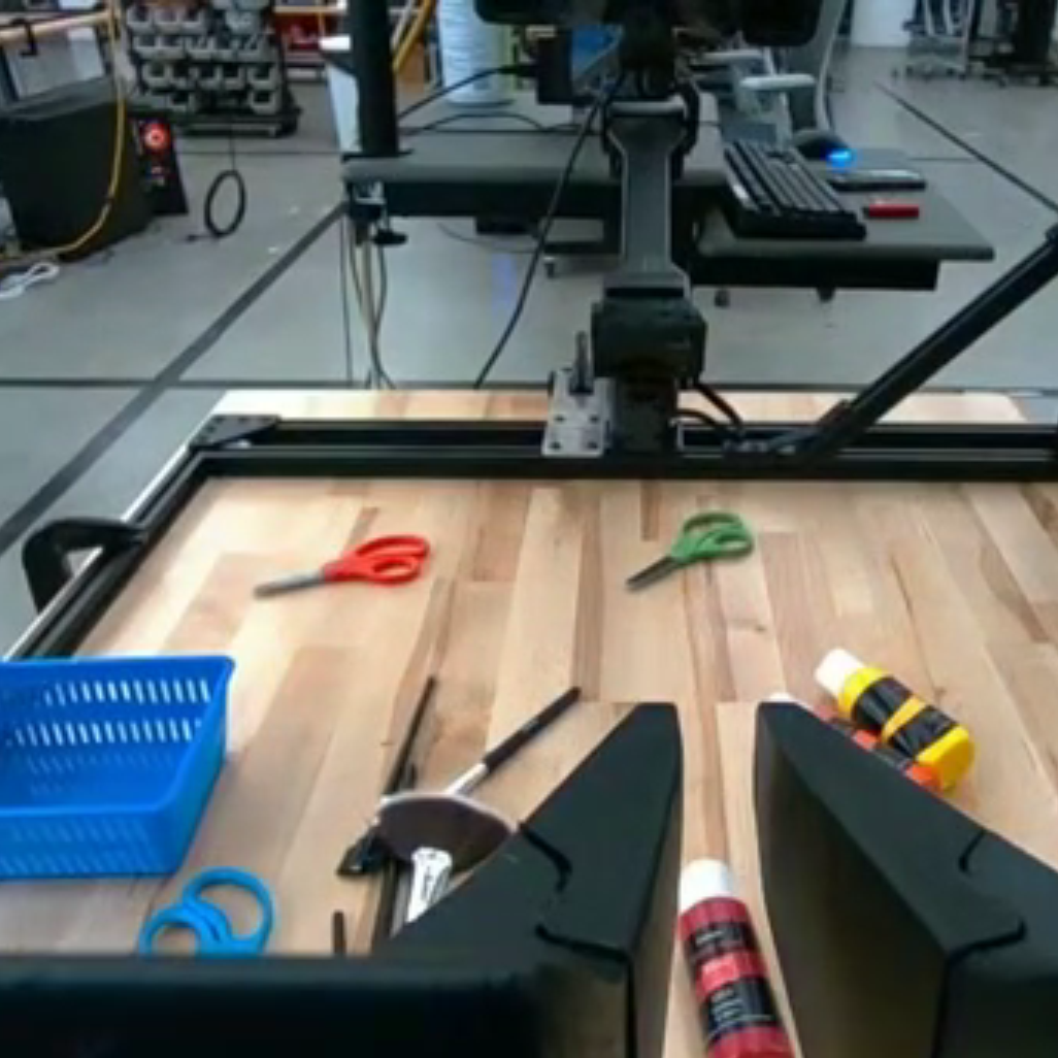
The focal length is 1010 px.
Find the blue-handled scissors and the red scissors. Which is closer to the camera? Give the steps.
Blue-handled scissors: pixel (193, 917), depth ≈ 45.9 cm
Red scissors: pixel (385, 561), depth ≈ 71.7 cm
Depths: 45.9 < 71.7
Closer: blue-handled scissors
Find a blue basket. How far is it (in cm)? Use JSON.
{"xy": [41, 774], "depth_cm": 53.4}
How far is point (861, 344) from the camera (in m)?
3.18
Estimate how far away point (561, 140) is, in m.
1.28
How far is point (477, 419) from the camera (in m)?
0.88
